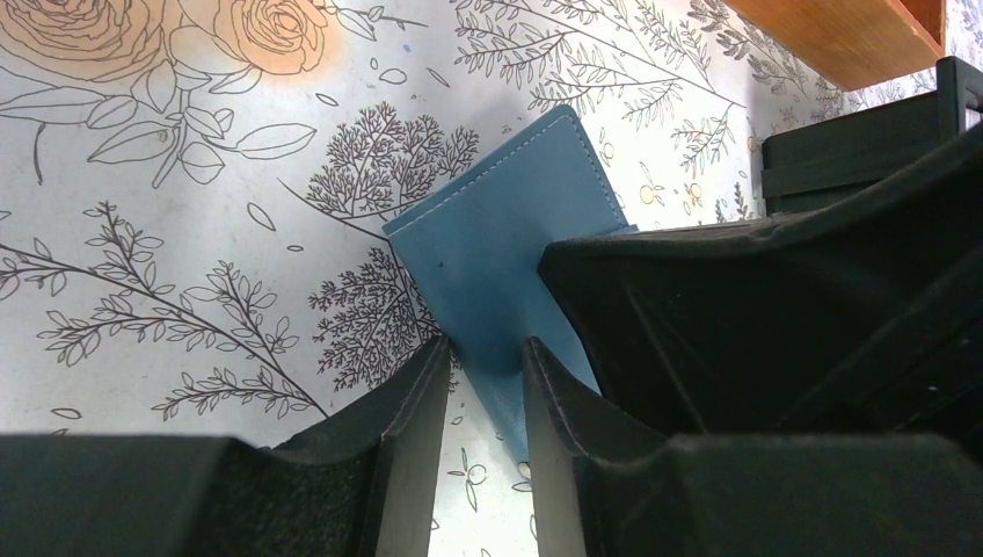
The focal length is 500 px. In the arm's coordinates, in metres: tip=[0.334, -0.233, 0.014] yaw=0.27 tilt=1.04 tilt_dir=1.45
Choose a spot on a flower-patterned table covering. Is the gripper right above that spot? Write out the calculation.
Flower-patterned table covering: at (230, 128)
Spot straight below the gripper: (486, 346)
Error right in the picture: about -0.070 m
Error up in the picture: about 0.056 m
Picture right, in the arm's axes = (cos(yaw), sin(yaw)) = (cos(0.27), sin(0.27)) = (0.964, 0.267)
Picture up, in the arm's axes = (-sin(yaw), cos(yaw)) = (-0.267, 0.964)
Move = error right * picture right + error up * picture up = -0.070 * (0.964, 0.267) + 0.056 * (-0.267, 0.964) = (-0.082, 0.035) m
New position = tip + move = (0.334, -0.233) + (-0.082, 0.035) = (0.252, -0.198) m
Distance to move = sqrt((-0.082)^2 + 0.035^2) = 0.089 m
Lined up (within 0.02 m)? 0.089 >= 0.02, so no
